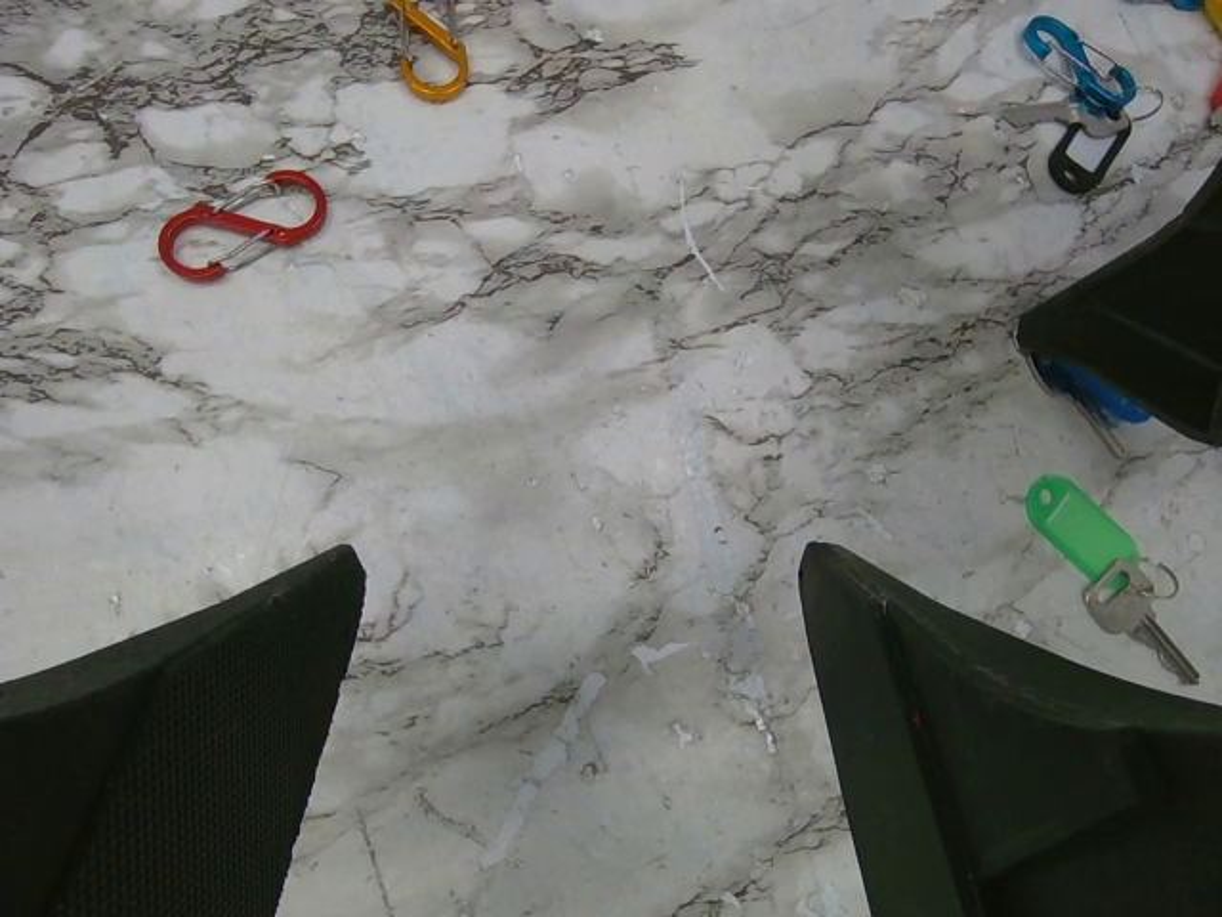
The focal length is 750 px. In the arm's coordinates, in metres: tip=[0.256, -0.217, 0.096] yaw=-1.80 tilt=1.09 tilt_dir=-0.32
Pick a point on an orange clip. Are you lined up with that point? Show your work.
Orange clip: at (426, 90)
Spot straight below the gripper: (544, 585)
Offset right in the image ≈ -0.043 m
Offset up in the image ≈ 0.161 m
Image right, in the arm's axes = (cos(yaw), sin(yaw)) = (cos(-1.80), sin(-1.80)) = (-0.227, -0.974)
Image up, in the arm's axes = (-sin(yaw), cos(yaw)) = (0.974, -0.227)
Move = offset right × image right + offset up × image up = -0.043 × (-0.227, -0.974) + 0.161 × (0.974, -0.227) = (0.167, 0.005) m
New position = tip + move = (0.256, -0.217) + (0.167, 0.005) = (0.423, -0.212) m
Length of the move = √(0.167² + 0.005²) = 0.167 m
Lined up (within 0.02 m)? 0.167 ≥ 0.02, so no
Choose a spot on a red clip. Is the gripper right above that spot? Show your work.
Red clip: at (205, 214)
Spot straight below the gripper: (544, 585)
Offset right in the image ≈ -0.106 m
Offset up in the image ≈ 0.110 m
Image right, in the arm's axes = (cos(yaw), sin(yaw)) = (cos(-1.80), sin(-1.80)) = (-0.227, -0.974)
Image up, in the arm's axes = (-sin(yaw), cos(yaw)) = (0.974, -0.227)
Move = offset right × image right + offset up × image up = -0.106 × (-0.227, -0.974) + 0.110 × (0.974, -0.227) = (0.131, 0.078) m
New position = tip + move = (0.256, -0.217) + (0.131, 0.078) = (0.387, -0.139) m
Length of the move = √(0.131² + 0.078²) = 0.152 m
Lined up (within 0.02 m)? 0.152 ≥ 0.02, so no
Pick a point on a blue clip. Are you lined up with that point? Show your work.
Blue clip: at (1045, 37)
Spot straight below the gripper: (544, 585)
Offset right in the image ≈ 0.201 m
Offset up in the image ≈ 0.222 m
Image right, in the arm's axes = (cos(yaw), sin(yaw)) = (cos(-1.80), sin(-1.80)) = (-0.227, -0.974)
Image up, in the arm's axes = (-sin(yaw), cos(yaw)) = (0.974, -0.227)
Move = offset right × image right + offset up × image up = 0.201 × (-0.227, -0.974) + 0.222 × (0.974, -0.227) = (0.171, -0.246) m
New position = tip + move = (0.256, -0.217) + (0.171, -0.246) = (0.427, -0.463) m
Length of the move = √(0.171² + (-0.246)²) = 0.300 m
Lined up (within 0.02 m)? 0.300 ≥ 0.02, so no
